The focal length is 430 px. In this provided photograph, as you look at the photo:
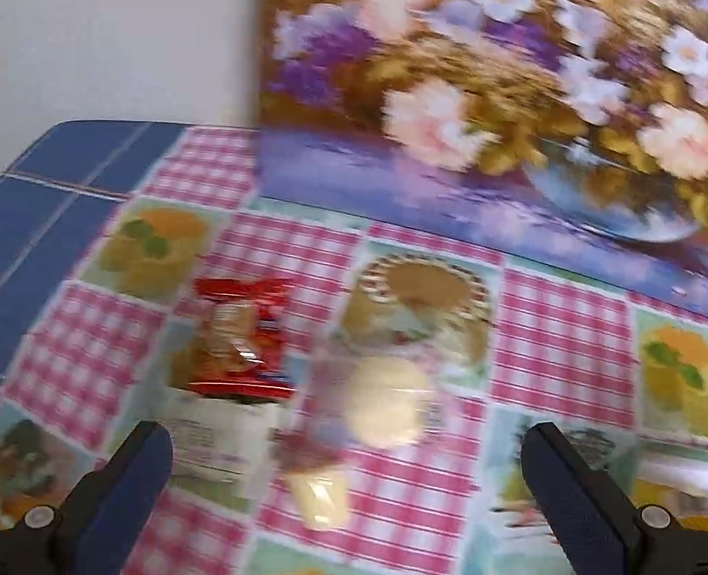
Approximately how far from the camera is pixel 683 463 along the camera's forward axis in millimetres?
226

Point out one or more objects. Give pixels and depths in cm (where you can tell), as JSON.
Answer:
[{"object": "pale round clear-wrapped cake", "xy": [387, 401]}, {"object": "checked worktop", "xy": [555, 328], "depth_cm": 31.6}]

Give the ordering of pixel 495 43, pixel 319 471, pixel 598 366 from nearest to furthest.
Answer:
pixel 319 471 < pixel 495 43 < pixel 598 366

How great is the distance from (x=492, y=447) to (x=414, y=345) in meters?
0.093

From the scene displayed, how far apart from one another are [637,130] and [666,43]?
77 millimetres

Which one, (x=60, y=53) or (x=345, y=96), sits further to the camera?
(x=60, y=53)

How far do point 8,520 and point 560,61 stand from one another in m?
0.533

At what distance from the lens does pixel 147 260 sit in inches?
14.17

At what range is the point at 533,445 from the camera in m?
0.101

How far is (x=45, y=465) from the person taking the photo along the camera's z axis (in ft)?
0.786

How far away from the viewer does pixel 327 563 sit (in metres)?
0.217

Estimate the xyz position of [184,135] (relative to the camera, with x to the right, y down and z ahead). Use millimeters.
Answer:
(-209, -191, 483)

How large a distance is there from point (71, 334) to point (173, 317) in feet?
0.323

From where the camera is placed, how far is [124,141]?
1.601 feet

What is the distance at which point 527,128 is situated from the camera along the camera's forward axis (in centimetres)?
29.7

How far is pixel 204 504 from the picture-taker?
0.236 metres

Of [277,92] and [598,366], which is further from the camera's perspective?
[277,92]

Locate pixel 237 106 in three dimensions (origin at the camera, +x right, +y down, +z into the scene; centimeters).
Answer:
(-13.7, -21.7, 47.0)
